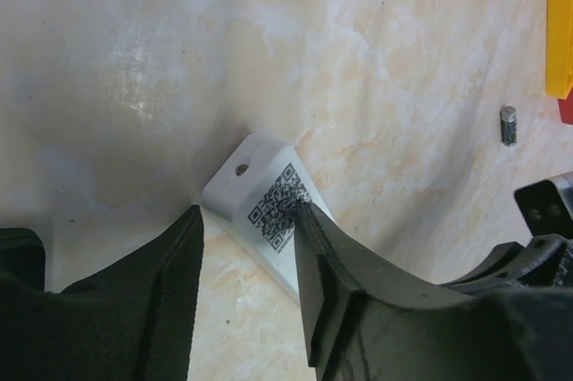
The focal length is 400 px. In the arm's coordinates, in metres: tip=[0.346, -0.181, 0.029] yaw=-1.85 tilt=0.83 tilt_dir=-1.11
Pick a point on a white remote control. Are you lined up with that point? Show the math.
White remote control: at (258, 184)
Going straight down, the gripper lands at: (253, 212)
Error right in the image ≈ -0.002 m
Error up in the image ≈ 0.014 m
Image right, in the arm's axes = (cos(yaw), sin(yaw)) = (cos(-1.85), sin(-1.85)) = (-0.276, -0.961)
Image up, in the arm's axes = (-sin(yaw), cos(yaw)) = (0.961, -0.276)
Move = error right × image right + error up × image up = -0.002 × (-0.276, -0.961) + 0.014 × (0.961, -0.276) = (0.014, -0.002) m
Goal = tip + move = (0.346, -0.181) + (0.014, -0.002) = (0.360, -0.183) m
Length of the move = √(0.014² + (-0.002)²) = 0.014 m
Lined up (within 0.02 m)? 0.014 < 0.02, so yes
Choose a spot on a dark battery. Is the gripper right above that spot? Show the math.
Dark battery: at (507, 111)
Going straight down, the gripper lands at: (253, 212)
Error right in the image ≈ 0.268 m
Error up in the image ≈ 0.001 m
Image right, in the arm's axes = (cos(yaw), sin(yaw)) = (cos(-1.85), sin(-1.85)) = (-0.276, -0.961)
Image up, in the arm's axes = (-sin(yaw), cos(yaw)) = (0.961, -0.276)
Move = error right × image right + error up × image up = 0.268 × (-0.276, -0.961) + 0.001 × (0.961, -0.276) = (-0.073, -0.258) m
Goal = tip + move = (0.346, -0.181) + (-0.073, -0.258) = (0.273, -0.439) m
Length of the move = √((-0.073)² + (-0.258)²) = 0.268 m
Lined up (within 0.02 m)? 0.268 ≥ 0.02, so no
